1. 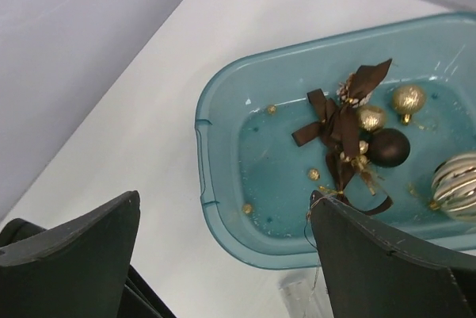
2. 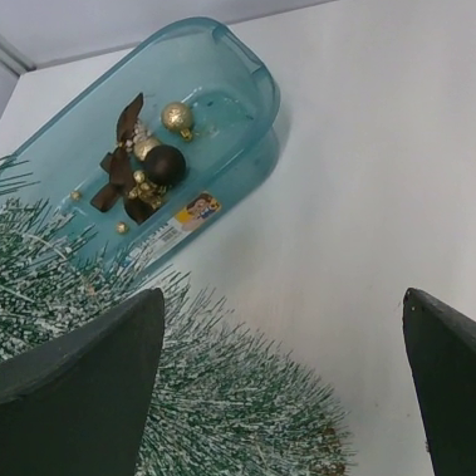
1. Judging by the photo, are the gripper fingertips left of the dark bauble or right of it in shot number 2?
right
